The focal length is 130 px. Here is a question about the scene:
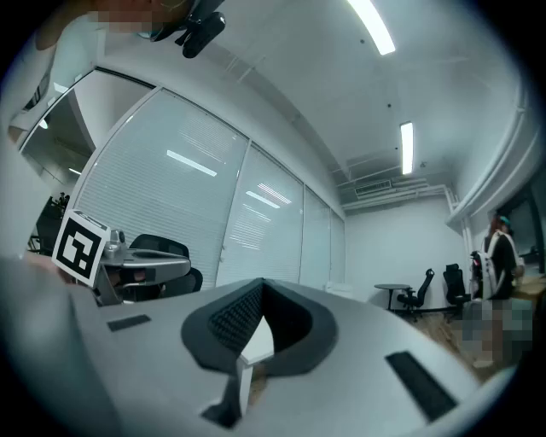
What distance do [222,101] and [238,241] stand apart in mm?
1503

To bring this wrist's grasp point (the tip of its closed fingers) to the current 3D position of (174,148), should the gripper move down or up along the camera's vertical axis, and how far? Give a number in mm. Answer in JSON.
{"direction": "up", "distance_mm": 565}

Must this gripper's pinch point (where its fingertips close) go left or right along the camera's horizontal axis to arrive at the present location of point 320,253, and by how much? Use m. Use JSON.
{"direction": "right", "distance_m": 0.844}

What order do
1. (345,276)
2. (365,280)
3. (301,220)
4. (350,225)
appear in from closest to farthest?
(301,220)
(365,280)
(345,276)
(350,225)

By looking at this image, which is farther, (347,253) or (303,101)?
(347,253)

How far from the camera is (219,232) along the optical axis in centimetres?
95.1

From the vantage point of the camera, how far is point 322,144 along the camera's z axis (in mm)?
2329

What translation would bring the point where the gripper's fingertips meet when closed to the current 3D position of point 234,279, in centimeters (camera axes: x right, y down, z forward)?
(-28.2, 45.2, 85.8)

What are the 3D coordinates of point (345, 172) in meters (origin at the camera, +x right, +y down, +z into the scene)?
(1.844, -1.077, 2.775)

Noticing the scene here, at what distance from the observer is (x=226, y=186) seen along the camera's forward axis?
1049 millimetres

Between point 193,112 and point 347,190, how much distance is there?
3.773 m

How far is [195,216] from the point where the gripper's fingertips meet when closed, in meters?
0.907

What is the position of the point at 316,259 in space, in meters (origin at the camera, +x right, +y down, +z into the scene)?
(0.719, 0.653, 1.893)

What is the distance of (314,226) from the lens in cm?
199.6

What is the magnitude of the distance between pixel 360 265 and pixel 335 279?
95.3 cm

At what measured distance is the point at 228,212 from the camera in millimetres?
1027

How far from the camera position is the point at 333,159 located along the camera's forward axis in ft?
8.551

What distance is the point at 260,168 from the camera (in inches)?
54.15

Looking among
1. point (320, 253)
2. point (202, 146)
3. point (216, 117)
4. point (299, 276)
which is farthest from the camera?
point (320, 253)

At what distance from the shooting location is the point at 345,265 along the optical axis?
2974 mm

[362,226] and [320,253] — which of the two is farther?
[362,226]

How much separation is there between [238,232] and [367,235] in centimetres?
332.9

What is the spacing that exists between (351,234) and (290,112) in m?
3.233

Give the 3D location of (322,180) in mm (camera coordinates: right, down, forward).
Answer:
(1082, -761, 2514)

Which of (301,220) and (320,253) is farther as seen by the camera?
(320,253)

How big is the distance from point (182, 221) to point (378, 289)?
3767mm

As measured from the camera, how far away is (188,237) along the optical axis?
791 millimetres
